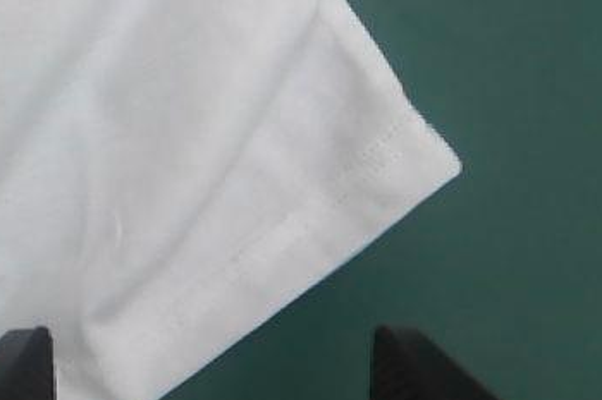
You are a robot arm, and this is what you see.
Q: Is the closest approach of the TCP's axis to the T-shirt seen at x=12, y=60 within 0.04 m?
A: No
Q: Along the gripper's forward direction, how far do the fingertips have left to the T-shirt seen at x=12, y=60, in metres? No need to be exact.
A: 0.15
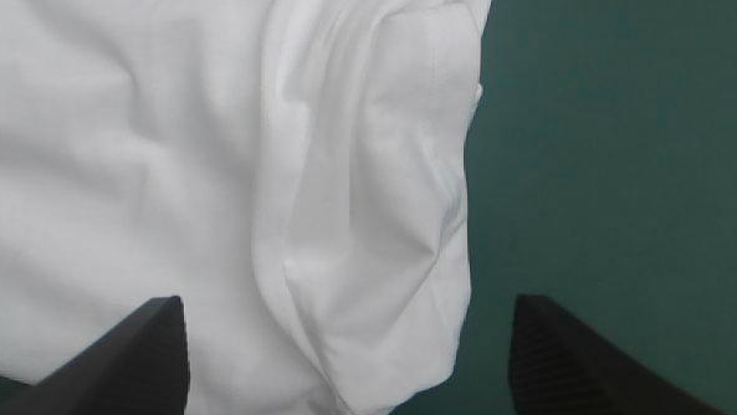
Q: Is the closest approach of the TCP's axis to the T-shirt seen at x=210, y=107 within 0.031 m?
A: No
Q: Along the gripper's forward direction, how far do the fingertips have left to the T-shirt seen at x=210, y=107, in metres? No need to be exact.
A: 0.16
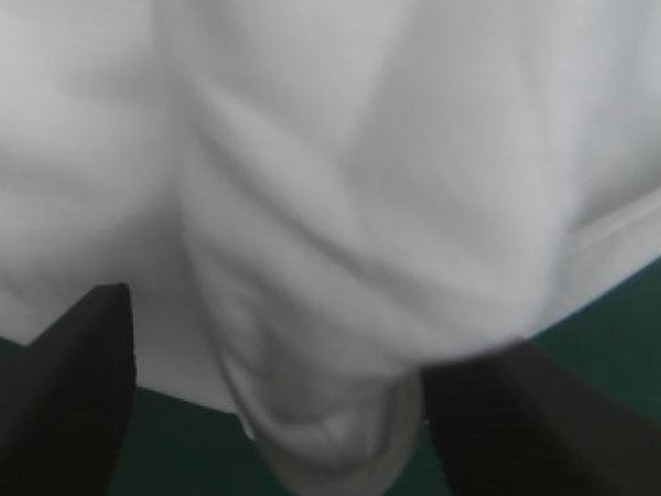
Q: Along the gripper's forward direction, how far do the fingertips have left to the cloth seen at x=392, y=93, in metres? No need to be exact.
A: 0.01
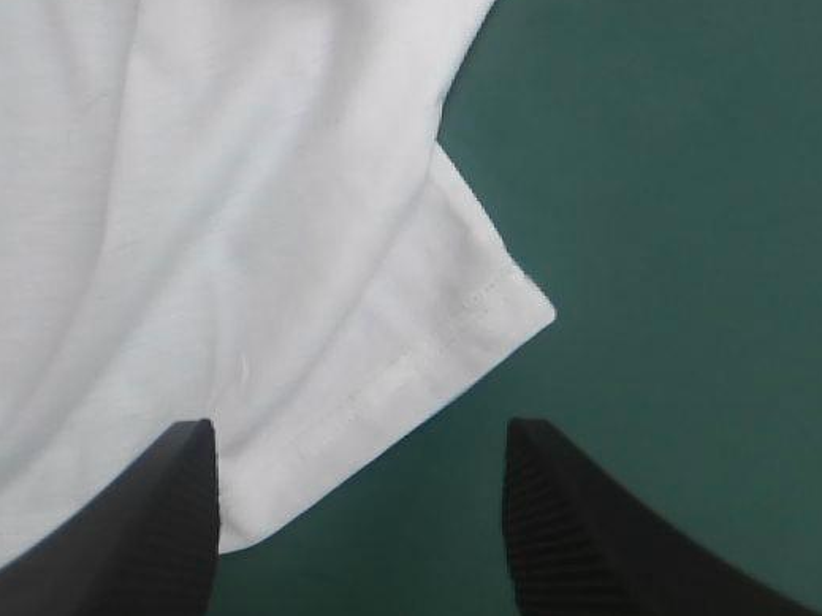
Q: Along the gripper's forward direction, how far do the fingertips have left to the T-shirt seen at x=152, y=192, in metres? No need to be exact.
A: 0.15
